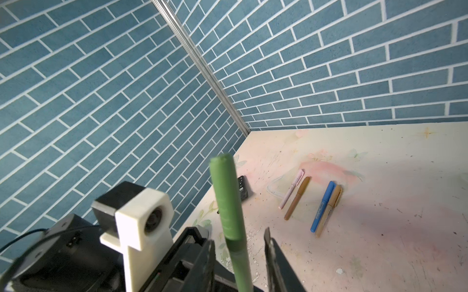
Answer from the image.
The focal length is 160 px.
Would the darker gold-brown pen at (304, 184) remain out of reach after the fingertips travel 19 centimetres straight toward it?
Answer: yes
Is the blue pen at (330, 187) located at a straight-line distance greater than 100 centimetres from the gripper's fingertips?
Answer: no
